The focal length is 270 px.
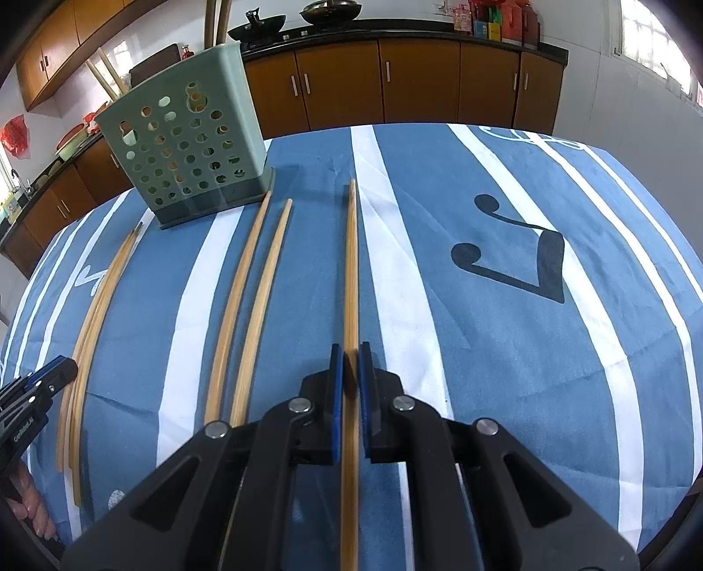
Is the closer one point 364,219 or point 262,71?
point 364,219

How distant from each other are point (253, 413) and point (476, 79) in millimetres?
1605

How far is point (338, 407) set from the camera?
3.23 inches

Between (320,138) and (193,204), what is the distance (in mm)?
171

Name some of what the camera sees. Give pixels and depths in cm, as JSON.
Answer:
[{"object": "single chopstick", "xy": [351, 272], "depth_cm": 16.1}]

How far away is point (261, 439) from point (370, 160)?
0.256m

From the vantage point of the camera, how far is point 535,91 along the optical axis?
3.212ft

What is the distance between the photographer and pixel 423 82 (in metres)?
1.020

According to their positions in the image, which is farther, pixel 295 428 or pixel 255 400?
pixel 255 400

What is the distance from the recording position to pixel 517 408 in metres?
0.104

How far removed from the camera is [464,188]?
21.0 centimetres

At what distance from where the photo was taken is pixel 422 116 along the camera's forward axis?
46.35 inches

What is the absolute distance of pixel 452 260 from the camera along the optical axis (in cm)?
16.2

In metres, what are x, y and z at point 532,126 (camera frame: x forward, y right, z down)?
(1.182, 1.140, -1.002)

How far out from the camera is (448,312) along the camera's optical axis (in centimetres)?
14.0

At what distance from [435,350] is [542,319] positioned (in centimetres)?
7.2

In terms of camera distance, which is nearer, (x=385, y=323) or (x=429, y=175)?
(x=385, y=323)

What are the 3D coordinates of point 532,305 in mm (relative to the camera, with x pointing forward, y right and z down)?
(136, 109, 11)
